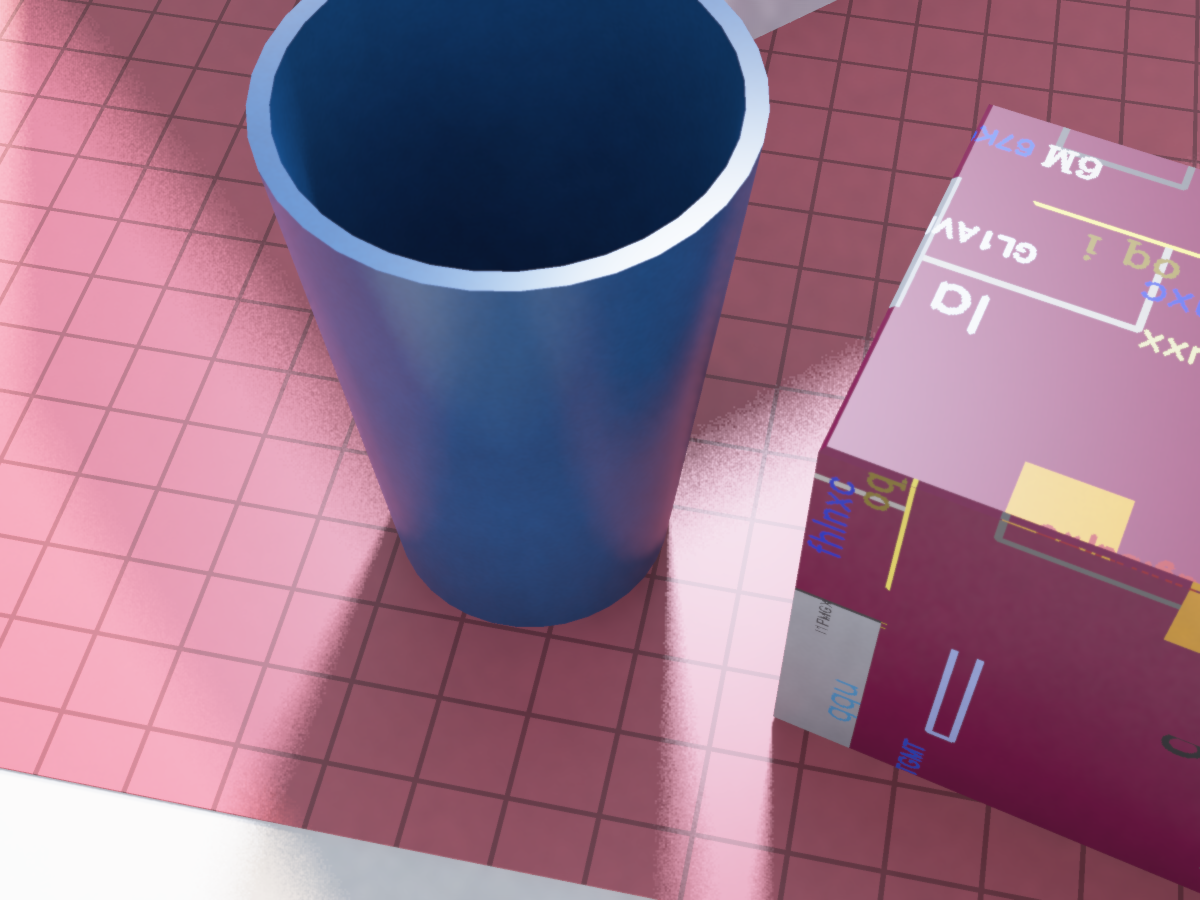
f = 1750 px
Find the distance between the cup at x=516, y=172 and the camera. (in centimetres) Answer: 27.6 centimeters.
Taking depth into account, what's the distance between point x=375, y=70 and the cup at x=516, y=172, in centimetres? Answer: 3.3 centimeters.
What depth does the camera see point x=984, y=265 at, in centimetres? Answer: 24.0 centimeters.
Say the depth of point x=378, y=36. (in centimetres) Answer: 24.8 centimeters.
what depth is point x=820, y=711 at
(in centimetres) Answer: 27.5 centimeters.
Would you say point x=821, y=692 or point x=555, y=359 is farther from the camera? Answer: Point x=821, y=692.
